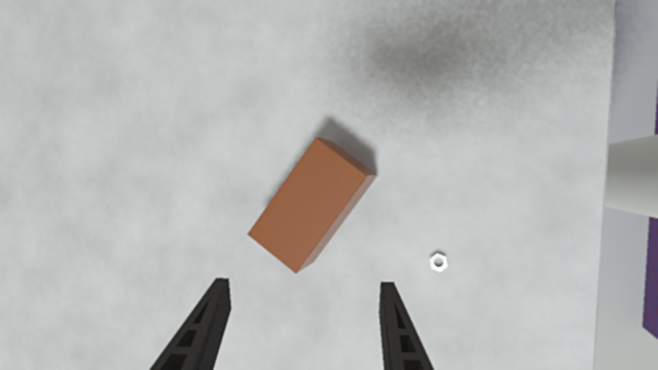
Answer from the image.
Prompt: what is distance of the nut near (x=438, y=256) to the camera
I need it in cm. Digits only.
Response: 43.9

Prompt: For the block near (x=312, y=205) and the spot at pixel (x=149, y=87), whose distance to the camera is larger?
Response: spot at pixel (x=149, y=87)

Prompt: Depth to the spot at pixel (x=215, y=248), please. I need it in cm. Digits only.
Response: 49.0

Prompt: Tell me the distance from the viewpoint to the spot at pixel (x=273, y=51). I need it in cm. Digits only.
Response: 47.3

Prompt: Camera-to-spot at pixel (x=495, y=60) range in cm? Digits only.
Response: 43.2

Prompt: How far is the spot at pixel (x=309, y=70) from where the picture was taken in cm? Digits only.
Response: 46.7

Prompt: How far is the spot at pixel (x=297, y=355) from where the picture was taken in cm? Digits only.
Response: 47.4

